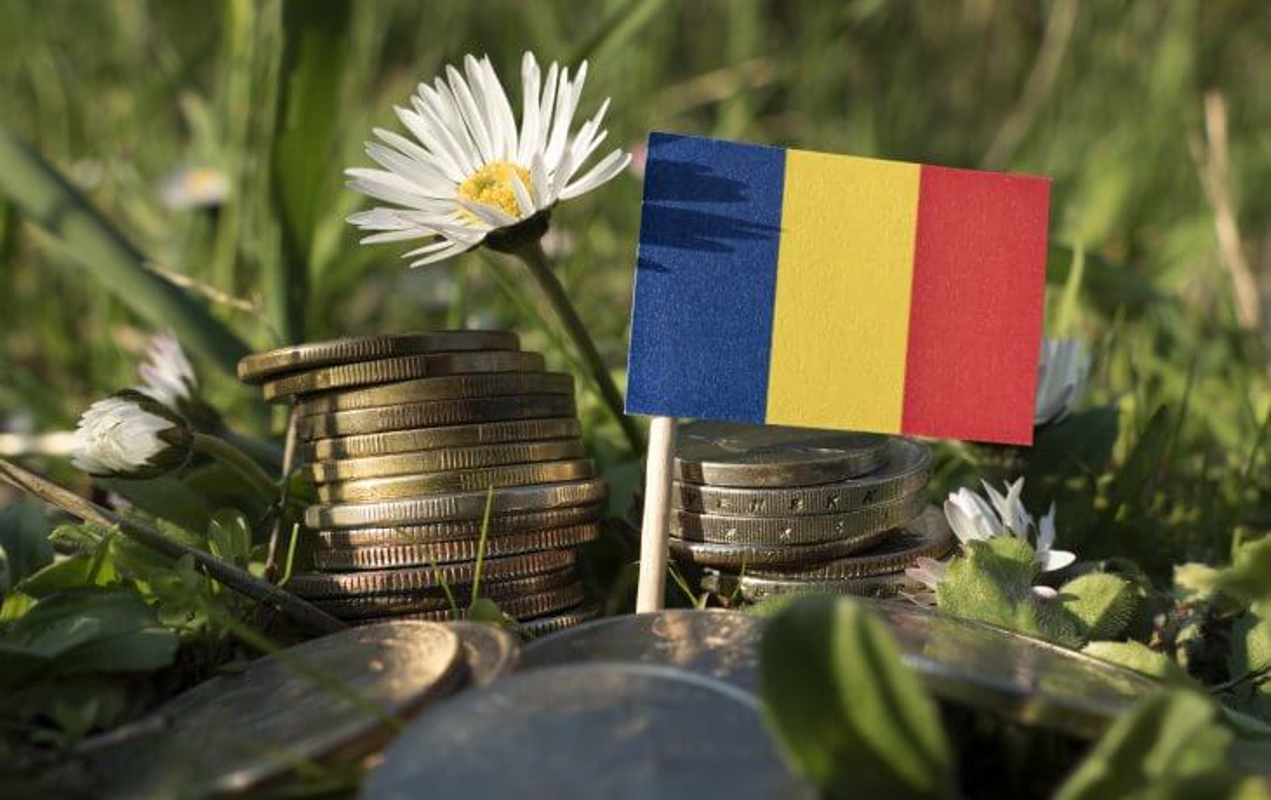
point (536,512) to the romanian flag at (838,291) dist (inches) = 1
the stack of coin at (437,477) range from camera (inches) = 6
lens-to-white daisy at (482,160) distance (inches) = 6
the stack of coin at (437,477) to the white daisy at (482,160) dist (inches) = 1
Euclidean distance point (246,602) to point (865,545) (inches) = 2
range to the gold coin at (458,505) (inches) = 6
